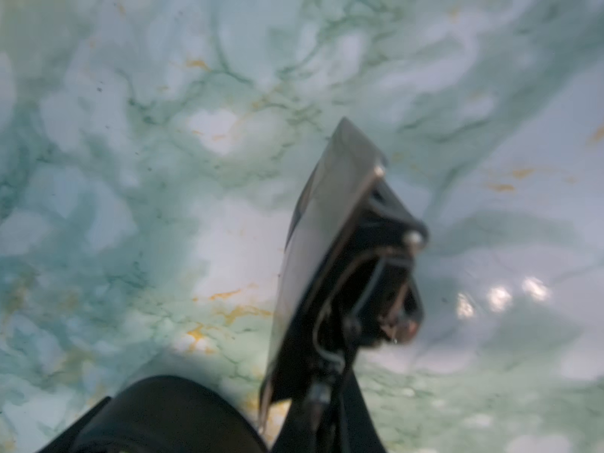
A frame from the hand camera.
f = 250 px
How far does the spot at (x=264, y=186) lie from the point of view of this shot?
about 105 mm
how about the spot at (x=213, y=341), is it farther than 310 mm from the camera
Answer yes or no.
no
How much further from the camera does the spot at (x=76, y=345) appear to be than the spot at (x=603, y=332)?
about 86 mm
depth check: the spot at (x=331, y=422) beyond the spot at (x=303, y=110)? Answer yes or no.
no
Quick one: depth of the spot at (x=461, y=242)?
about 86 mm
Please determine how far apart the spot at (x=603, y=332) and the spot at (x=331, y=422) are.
about 95 mm
